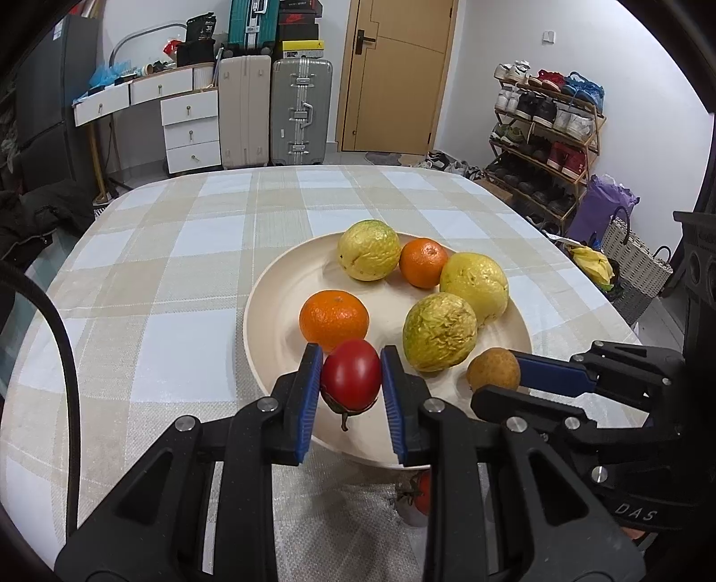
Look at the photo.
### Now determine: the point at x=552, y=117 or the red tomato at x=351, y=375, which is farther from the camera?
point at x=552, y=117

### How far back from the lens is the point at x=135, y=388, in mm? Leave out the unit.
138

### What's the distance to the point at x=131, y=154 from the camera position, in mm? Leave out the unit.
1782

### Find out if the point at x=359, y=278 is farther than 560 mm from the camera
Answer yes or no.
No.

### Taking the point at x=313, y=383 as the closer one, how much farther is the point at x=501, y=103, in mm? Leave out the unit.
1309

